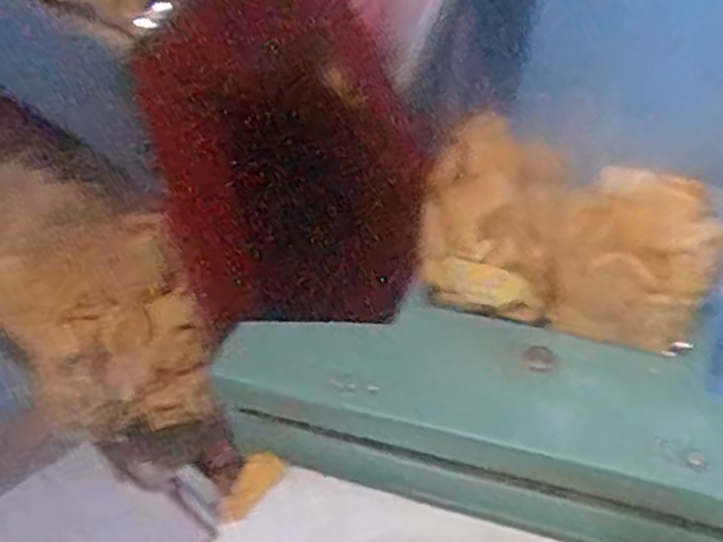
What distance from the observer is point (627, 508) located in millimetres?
500

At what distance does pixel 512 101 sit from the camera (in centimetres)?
92.0

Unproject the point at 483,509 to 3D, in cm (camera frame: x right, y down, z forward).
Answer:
(8.8, 17.1, 55.2)

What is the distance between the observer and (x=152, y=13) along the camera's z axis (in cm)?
50.6

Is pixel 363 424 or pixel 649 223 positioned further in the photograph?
pixel 363 424

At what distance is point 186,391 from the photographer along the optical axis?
2.519ft

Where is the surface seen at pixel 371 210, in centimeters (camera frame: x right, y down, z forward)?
(1.3, -7.5, 95.8)

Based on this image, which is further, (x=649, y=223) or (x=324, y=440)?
(x=324, y=440)

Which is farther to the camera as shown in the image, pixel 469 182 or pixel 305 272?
pixel 305 272

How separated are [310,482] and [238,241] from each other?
1.504 ft

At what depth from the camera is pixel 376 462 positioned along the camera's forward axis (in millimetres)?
559

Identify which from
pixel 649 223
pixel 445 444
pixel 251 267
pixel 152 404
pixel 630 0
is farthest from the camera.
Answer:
pixel 251 267

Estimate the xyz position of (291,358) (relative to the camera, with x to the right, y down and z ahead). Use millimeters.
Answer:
(-50, 63, 567)

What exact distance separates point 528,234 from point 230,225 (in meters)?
0.52

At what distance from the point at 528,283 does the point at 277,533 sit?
25.7 centimetres

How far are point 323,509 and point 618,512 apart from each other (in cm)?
20.8

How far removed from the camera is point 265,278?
1.01 meters

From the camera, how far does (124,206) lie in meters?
0.90

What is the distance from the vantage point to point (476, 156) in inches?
20.89

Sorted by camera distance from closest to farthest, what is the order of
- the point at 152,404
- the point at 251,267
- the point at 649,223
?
1. the point at 649,223
2. the point at 152,404
3. the point at 251,267

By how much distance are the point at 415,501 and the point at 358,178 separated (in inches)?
17.66

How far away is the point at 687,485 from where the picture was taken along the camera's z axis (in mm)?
464

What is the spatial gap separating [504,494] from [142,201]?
0.55 m
